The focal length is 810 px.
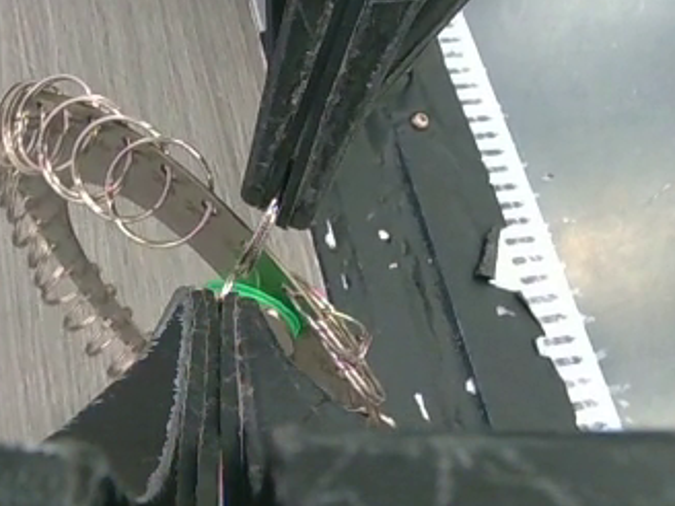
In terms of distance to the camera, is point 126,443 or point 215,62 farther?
point 215,62

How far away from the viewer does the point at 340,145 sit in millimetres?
134

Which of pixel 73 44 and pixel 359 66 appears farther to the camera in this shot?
pixel 73 44

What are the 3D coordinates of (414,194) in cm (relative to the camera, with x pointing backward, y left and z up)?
(-43.7, -4.0, 3.2)

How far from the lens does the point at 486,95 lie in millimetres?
476

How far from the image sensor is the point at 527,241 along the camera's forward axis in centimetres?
44.2

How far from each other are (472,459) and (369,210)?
39.3 centimetres

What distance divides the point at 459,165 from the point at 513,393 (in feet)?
0.410

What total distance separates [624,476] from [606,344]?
41.4 cm

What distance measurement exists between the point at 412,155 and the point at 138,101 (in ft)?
0.494

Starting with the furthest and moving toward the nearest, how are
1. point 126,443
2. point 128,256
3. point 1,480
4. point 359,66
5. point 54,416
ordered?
point 128,256
point 54,416
point 359,66
point 126,443
point 1,480

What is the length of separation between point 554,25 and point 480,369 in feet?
0.762

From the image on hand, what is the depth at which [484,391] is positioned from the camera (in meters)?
0.401

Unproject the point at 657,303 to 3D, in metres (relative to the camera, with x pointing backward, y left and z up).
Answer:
(-0.447, -0.166, -0.026)

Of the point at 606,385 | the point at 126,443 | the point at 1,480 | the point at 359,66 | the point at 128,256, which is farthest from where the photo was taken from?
the point at 606,385

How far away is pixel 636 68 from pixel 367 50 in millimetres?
431

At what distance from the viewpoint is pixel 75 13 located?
1.419ft

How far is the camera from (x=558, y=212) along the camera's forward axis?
455 mm

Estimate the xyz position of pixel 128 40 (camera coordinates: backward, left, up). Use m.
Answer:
(-0.434, 0.116, 0.119)

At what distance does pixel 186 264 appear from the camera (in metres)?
0.392

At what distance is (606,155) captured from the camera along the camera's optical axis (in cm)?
47.9

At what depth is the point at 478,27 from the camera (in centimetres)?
49.6

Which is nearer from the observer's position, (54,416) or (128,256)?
(54,416)
